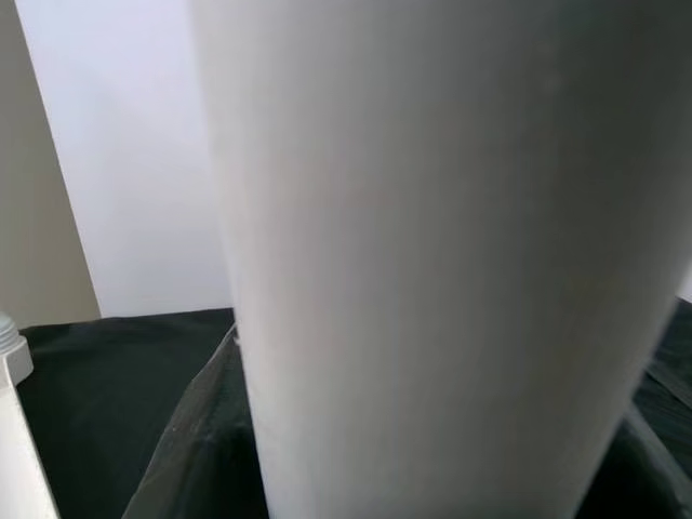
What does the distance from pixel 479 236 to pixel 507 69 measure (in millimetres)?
16

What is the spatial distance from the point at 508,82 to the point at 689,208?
3.0 cm

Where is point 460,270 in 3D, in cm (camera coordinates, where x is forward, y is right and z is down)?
(4.6, 1.2, 0.2)

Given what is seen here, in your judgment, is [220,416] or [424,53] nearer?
[424,53]

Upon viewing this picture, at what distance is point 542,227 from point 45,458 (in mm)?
394

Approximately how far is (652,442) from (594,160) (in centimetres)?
4.3

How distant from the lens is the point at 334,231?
0.048m

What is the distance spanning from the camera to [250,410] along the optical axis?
0.210 feet

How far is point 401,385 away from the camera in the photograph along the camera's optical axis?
0.052m

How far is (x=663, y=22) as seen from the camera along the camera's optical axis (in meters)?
0.039

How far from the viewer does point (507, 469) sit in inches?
2.28

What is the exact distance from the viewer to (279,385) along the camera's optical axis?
6.0 centimetres

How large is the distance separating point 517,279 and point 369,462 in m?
0.031

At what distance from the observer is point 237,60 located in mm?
59

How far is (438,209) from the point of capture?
0.142 feet

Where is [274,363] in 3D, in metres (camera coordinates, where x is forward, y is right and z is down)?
(0.060, -0.010, 0.015)

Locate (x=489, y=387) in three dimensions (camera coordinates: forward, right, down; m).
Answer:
(0.051, 0.017, 0.016)

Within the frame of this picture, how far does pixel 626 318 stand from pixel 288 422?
0.149 feet

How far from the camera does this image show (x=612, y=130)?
1.63 inches
